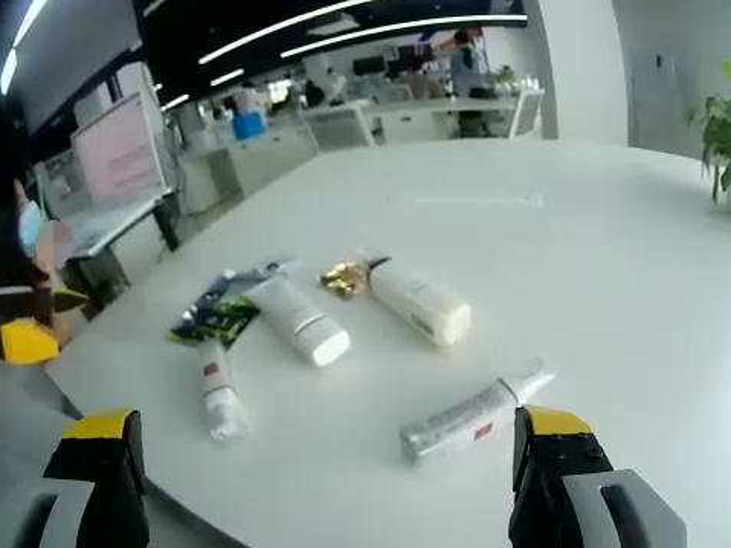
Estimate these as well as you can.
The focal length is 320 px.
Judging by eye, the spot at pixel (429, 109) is 217.4 cm from the camera.
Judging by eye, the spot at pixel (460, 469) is 18.9 cm from the camera.
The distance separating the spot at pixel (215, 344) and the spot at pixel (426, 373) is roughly 21.4 cm.
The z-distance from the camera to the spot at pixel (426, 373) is 27.0 cm.
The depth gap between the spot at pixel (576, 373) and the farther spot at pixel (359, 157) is 79.5 cm.
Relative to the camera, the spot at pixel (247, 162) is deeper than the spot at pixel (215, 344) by 245.6 cm.
